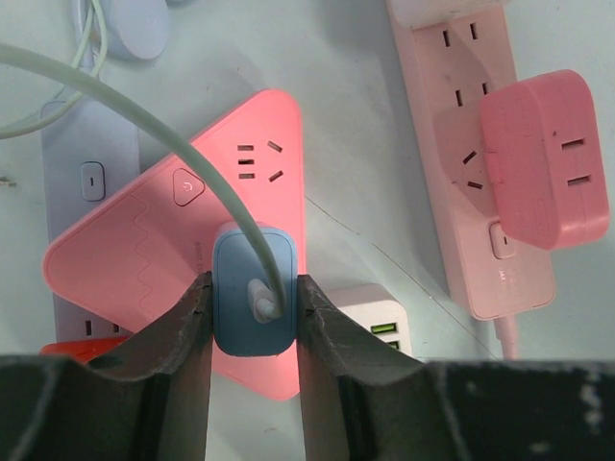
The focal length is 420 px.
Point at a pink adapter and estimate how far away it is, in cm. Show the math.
Location: (539, 119)
Edge pixels: (531, 79), (557, 247)
Apparent span = √((557 − 531)² + (247 − 79)²) = 170 px
Actual span ≈ 6.0 cm
Depth = focal length × actual span ÷ apparent span = 420 × 6.0 ÷ 170 = 14.8 cm
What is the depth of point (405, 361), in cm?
7.3
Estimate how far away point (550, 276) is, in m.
0.202
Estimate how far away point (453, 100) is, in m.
0.193
